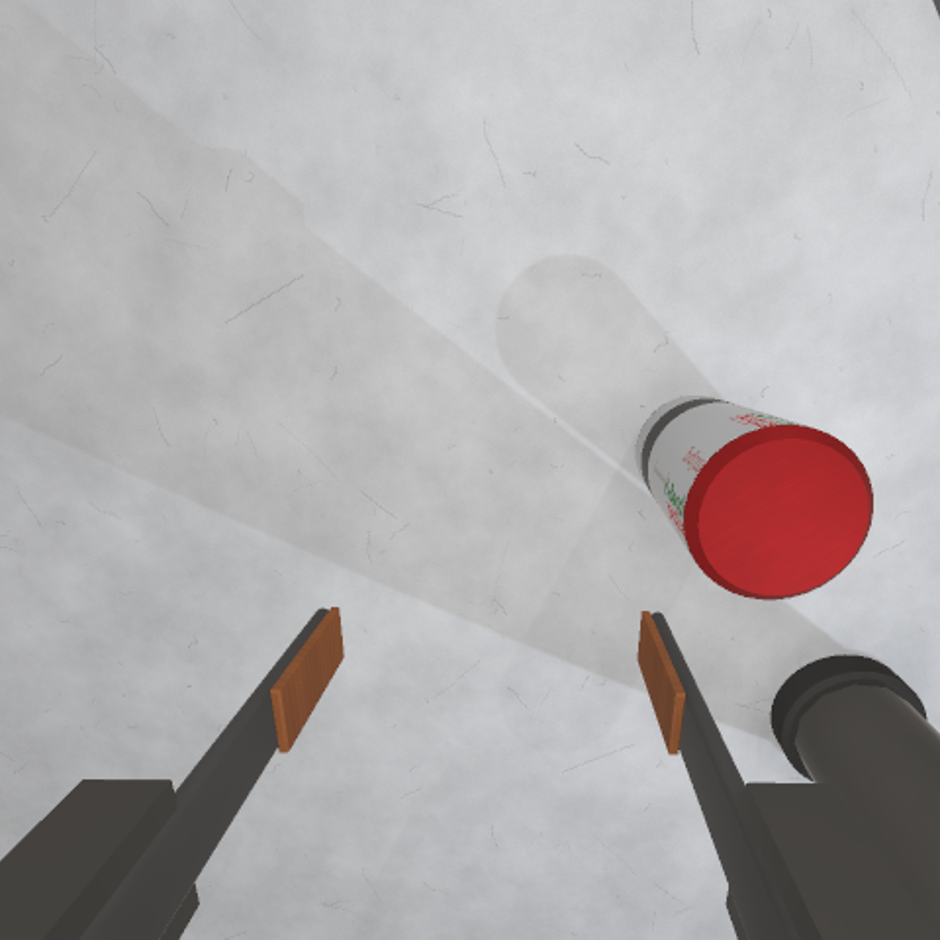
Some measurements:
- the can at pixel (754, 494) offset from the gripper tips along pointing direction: 0.032 metres
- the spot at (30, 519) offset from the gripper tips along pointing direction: 0.177 metres
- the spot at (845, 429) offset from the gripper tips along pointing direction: 0.149 metres
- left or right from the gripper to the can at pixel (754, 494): right
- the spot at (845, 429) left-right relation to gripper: right
